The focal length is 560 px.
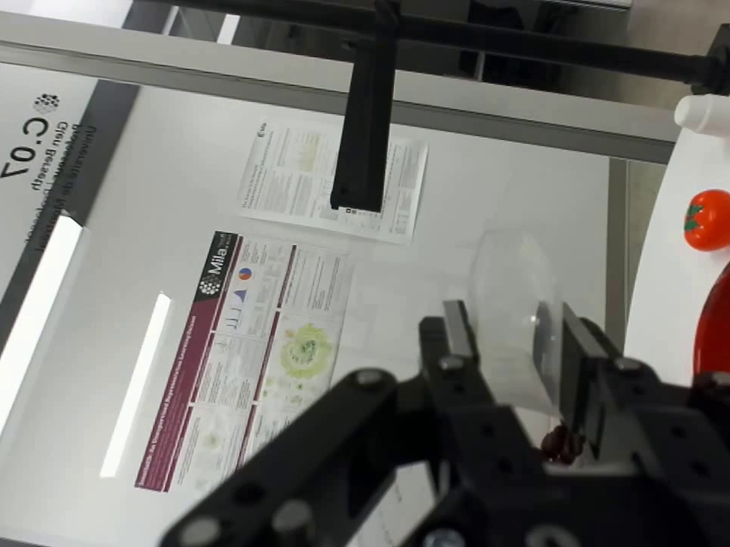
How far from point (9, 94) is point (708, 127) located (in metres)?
1.376

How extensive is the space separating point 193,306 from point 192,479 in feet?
1.514

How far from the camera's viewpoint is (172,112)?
1751 millimetres

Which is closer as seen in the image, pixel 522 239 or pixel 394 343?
pixel 522 239

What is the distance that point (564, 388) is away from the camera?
15.0cm

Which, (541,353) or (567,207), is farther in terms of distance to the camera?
(567,207)

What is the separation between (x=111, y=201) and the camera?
1.658 metres

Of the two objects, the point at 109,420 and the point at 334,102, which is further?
the point at 109,420

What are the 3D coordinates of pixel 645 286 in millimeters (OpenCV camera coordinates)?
(381, 17, 735)

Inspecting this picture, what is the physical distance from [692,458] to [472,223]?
1.697m

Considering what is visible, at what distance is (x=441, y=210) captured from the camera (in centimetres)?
175.6

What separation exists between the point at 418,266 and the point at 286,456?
1.618m

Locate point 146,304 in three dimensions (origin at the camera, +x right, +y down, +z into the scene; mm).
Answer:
(-605, 86, 1594)

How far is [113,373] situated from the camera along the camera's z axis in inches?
60.77

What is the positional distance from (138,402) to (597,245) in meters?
1.439

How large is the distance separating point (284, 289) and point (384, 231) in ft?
1.149

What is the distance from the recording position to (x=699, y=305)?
579mm

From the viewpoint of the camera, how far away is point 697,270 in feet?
1.967

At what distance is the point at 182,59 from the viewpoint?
89.5cm

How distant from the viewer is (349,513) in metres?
0.110

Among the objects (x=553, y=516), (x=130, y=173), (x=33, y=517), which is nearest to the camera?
(x=553, y=516)

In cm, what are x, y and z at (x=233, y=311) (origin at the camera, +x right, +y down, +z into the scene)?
(-37.2, 10.7, 161.1)

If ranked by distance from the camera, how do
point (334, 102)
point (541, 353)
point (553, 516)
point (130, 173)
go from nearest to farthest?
point (553, 516)
point (541, 353)
point (334, 102)
point (130, 173)
